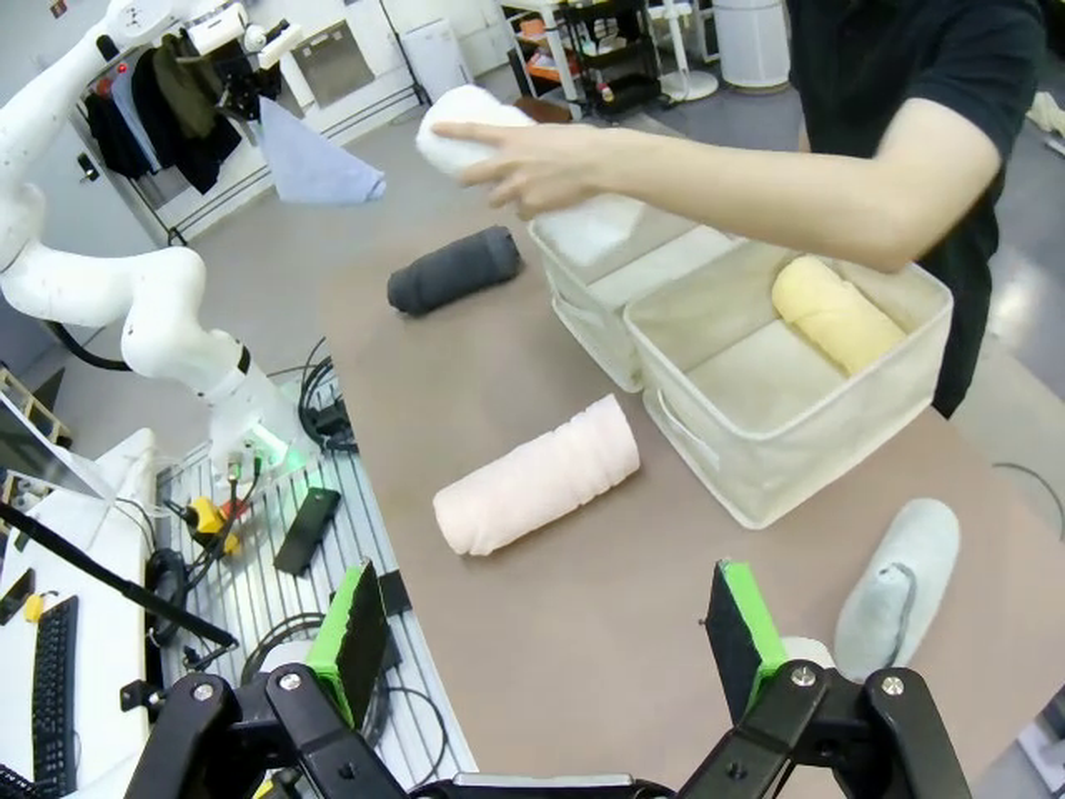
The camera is 22 inches above the table.
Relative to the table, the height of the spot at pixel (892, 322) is 3 inches.
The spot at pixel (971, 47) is 15 inches above the table.
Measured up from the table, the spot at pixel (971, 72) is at 14 inches.
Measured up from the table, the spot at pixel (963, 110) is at 13 inches.
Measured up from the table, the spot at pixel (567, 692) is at 0 inches.
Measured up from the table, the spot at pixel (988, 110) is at 13 inches.
